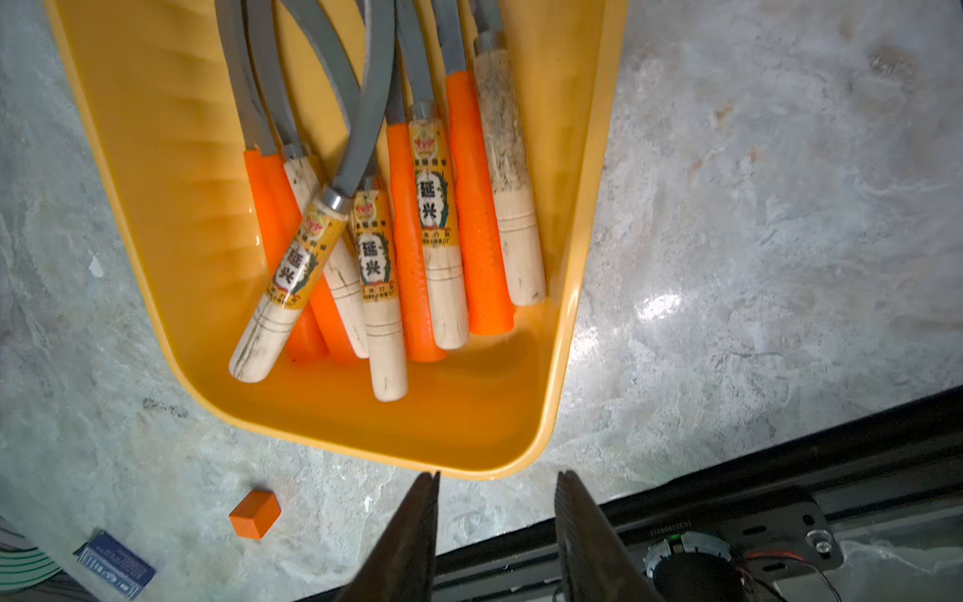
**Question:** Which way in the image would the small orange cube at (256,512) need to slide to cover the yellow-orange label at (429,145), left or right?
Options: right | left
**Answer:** right

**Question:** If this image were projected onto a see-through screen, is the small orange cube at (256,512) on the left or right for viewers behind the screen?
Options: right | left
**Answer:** right

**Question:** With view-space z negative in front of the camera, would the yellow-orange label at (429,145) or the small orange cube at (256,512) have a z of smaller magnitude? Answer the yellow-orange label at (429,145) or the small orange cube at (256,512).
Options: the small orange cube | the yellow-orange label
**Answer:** the yellow-orange label

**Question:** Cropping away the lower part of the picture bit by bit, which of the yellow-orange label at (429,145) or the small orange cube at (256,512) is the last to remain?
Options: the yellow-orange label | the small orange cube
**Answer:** the yellow-orange label

